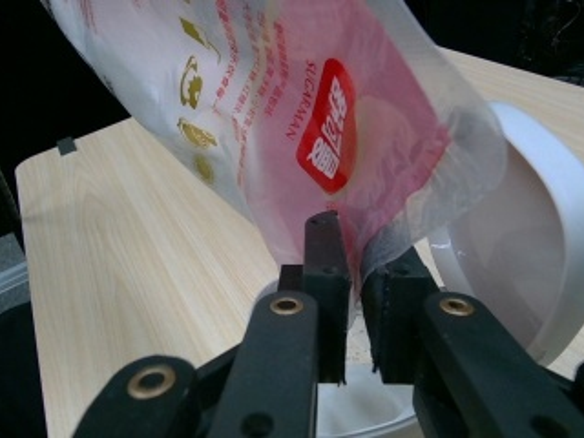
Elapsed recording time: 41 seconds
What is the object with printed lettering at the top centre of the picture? It is a plastic bag.
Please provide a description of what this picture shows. A black gripper holds a translucent plastic bag with pink and red printing above a light wood-patterned table, with white containers nearby.
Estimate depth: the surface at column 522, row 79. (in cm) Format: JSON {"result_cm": 47.4}
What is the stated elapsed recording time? The stated elapsed recording time is 41 seconds.
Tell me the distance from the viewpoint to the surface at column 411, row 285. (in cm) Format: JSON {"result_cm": 7.6}
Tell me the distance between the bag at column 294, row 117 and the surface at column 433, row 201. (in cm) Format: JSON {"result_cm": 5.8}
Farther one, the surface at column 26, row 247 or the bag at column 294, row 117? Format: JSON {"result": "surface at column 26, row 247"}
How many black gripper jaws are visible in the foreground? There are two black gripper jaws.
